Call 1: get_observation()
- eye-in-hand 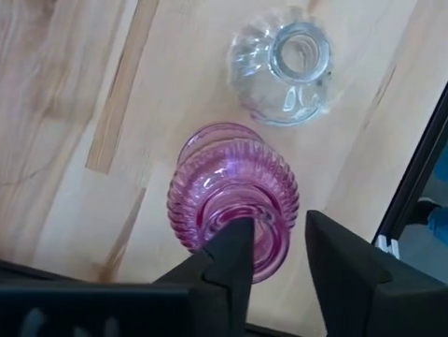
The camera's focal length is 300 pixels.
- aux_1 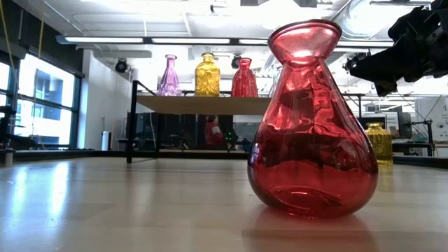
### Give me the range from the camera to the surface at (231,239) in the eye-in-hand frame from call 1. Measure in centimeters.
8

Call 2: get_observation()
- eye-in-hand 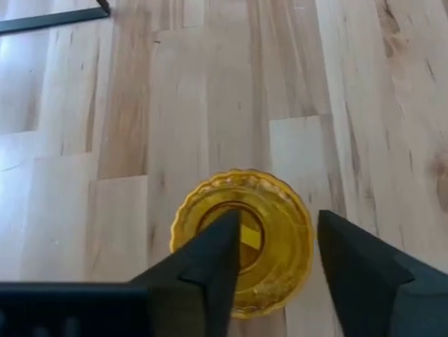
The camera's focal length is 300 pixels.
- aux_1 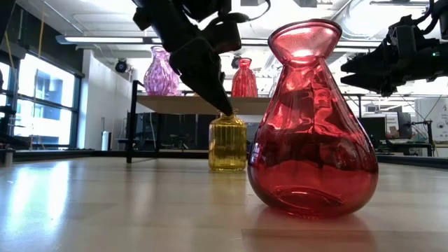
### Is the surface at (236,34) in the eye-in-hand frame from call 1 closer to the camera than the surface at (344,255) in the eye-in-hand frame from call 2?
No.

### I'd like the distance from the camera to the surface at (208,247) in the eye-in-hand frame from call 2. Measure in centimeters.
8

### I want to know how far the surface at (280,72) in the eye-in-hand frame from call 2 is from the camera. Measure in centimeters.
22

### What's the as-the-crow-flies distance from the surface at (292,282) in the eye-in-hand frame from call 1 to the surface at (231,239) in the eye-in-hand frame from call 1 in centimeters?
19

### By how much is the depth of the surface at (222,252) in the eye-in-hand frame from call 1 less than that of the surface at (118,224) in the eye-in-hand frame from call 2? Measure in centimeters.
14

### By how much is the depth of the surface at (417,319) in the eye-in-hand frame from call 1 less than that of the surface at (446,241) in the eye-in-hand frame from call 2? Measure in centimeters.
13

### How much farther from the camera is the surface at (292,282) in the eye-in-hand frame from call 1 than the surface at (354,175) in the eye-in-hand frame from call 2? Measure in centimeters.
6

